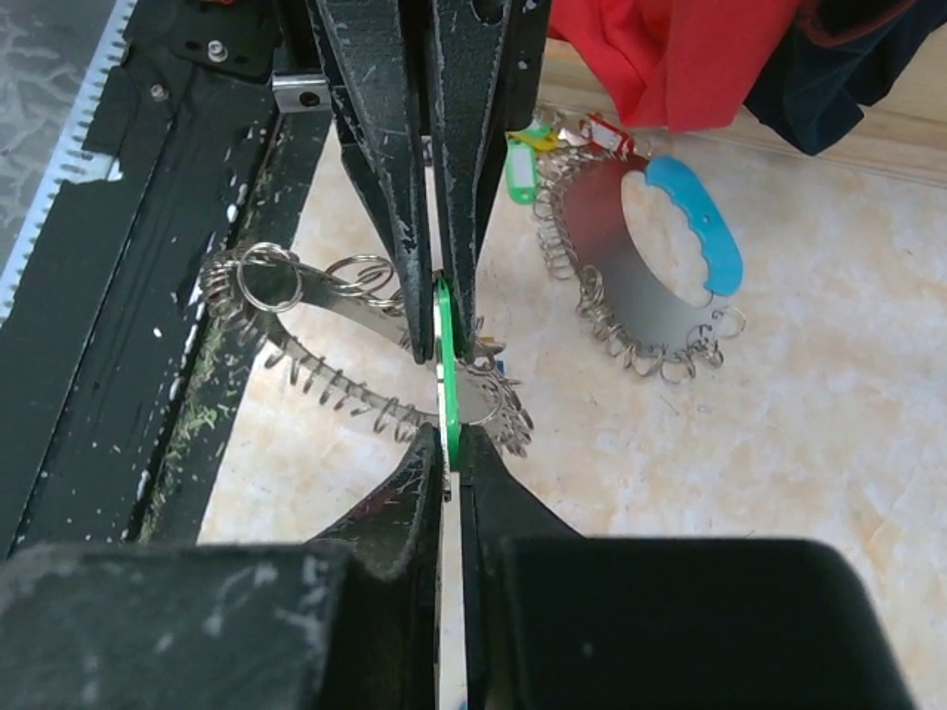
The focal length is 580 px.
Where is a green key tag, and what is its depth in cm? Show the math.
Location: (521, 156)
Edge pixels: (521, 142), (521, 203)
Size in the image = 203 - 142 = 61 px
Actual size: about 4.5 cm
Distance from the camera = focal length * actual size / size in the image = 580 * 4.5 / 61 = 42.8 cm
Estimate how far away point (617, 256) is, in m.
0.421
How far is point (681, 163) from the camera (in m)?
0.436
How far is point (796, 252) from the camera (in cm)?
43.9
